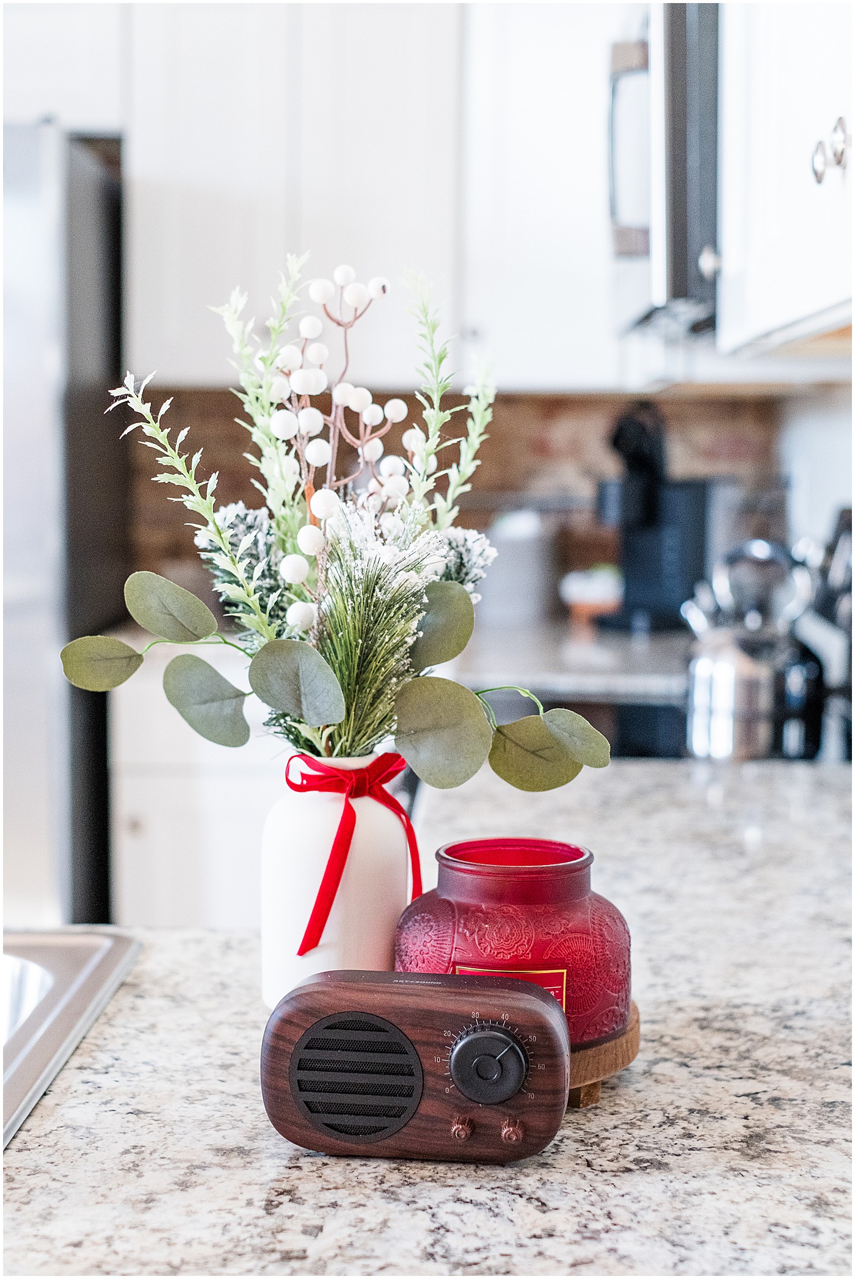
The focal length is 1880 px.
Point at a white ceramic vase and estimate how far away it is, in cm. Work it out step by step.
Location: (305, 873)
Endpoints: (274, 1007), (356, 759)
Size in the image = √((356 − 274)² + (1007 − 759)²) = 261 px
Physical size ≈ 14.8 cm
Depth = focal length × physical size ÷ size in the image = 1880 × 14.8 ÷ 261 = 106.6 cm
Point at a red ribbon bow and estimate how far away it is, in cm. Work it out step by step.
Location: (347, 824)
Endpoints: (311, 949), (372, 760)
Size in the image = √((372 − 311)² + (949 − 760)²) = 199 px
Physical size ≈ 11.2 cm
Depth = focal length × physical size ÷ size in the image = 1880 × 11.2 ÷ 199 = 105.8 cm
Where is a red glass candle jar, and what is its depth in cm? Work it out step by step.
Location: (526, 929)
Endpoints: (436, 885), (629, 980)
Size in the image = √((629 − 436)² + (980 − 885)²) = 215 px
Physical size ≈ 11.4 cm
Depth = focal length × physical size ÷ size in the image = 1880 × 11.4 ÷ 215 = 99.7 cm
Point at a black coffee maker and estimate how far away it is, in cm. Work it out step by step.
Location: (658, 523)
Endpoints: (648, 400), (665, 628)
Size in the image = √((665 − 648)² + (628 − 400)²) = 229 px
Physical size ≈ 35.2 cm
Depth = focal length × physical size ÷ size in the image = 1880 × 35.2 ÷ 229 = 289.0 cm
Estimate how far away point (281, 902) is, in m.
1.068
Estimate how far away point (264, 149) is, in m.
2.693
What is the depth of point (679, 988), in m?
1.210
